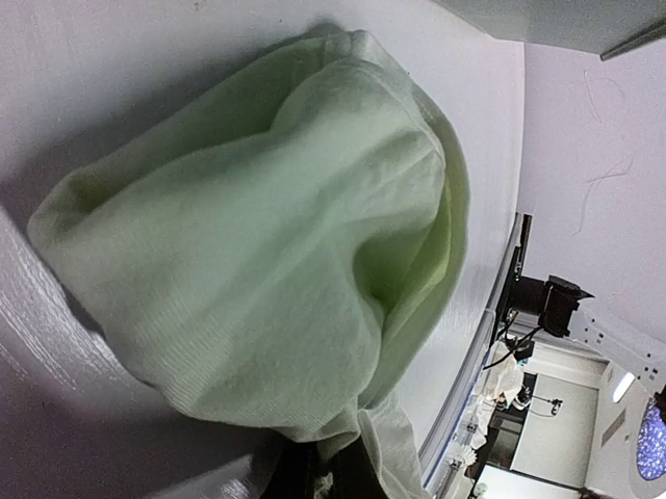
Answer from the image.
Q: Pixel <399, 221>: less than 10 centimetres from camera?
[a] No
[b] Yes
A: b
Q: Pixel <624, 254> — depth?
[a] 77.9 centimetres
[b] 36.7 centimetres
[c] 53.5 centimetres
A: c
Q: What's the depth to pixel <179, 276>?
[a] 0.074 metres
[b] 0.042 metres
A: b
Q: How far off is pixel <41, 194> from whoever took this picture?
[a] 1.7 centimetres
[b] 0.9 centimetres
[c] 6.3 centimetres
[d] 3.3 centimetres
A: d
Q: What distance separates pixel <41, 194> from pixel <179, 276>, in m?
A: 0.021 metres.
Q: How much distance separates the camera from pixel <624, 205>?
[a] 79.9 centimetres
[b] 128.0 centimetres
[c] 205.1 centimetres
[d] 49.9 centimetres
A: d
